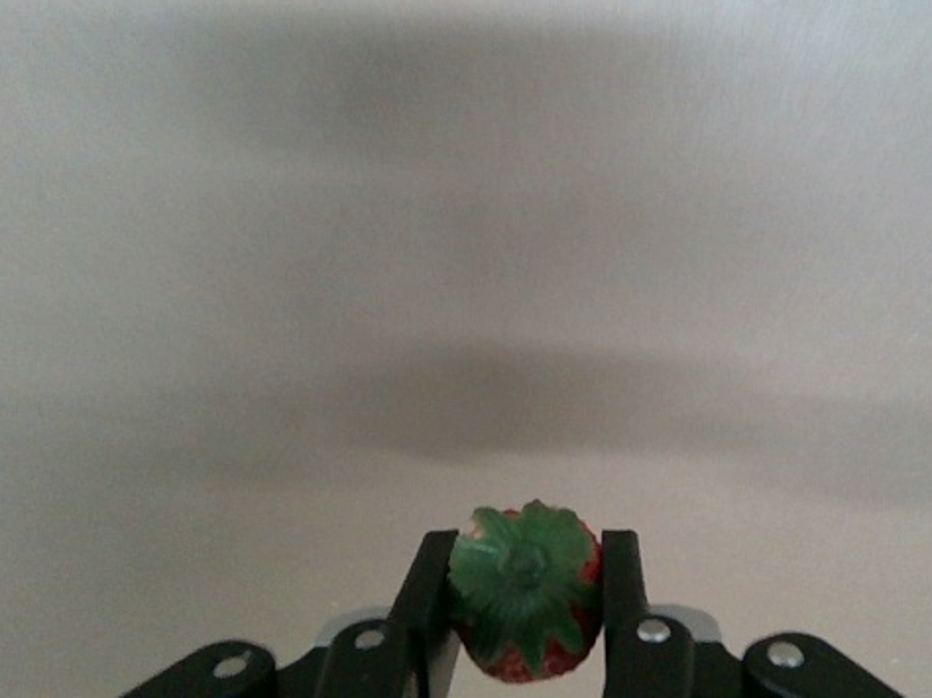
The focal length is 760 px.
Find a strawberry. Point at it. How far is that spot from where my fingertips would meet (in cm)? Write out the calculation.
Where the fingertips would meet: at (531, 571), depth ≈ 16.4 cm
Strawberry: at (525, 567), depth ≈ 14.0 cm
Ahead = object depth - fingertip depth = 14.0 - 16.4 = -2.4 cm
Right of the fingertips ≈ 0.1 cm
Down from the fingertips ≈ -0.9 cm
Distance = sqrt(ahead^2 + right^2 + down^2) = sqrt((-2.4)^2 + 0.1^2 + (-0.9)^2) = 2.6 cm
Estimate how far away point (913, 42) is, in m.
0.182
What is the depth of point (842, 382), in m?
0.213
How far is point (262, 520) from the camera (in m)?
0.234
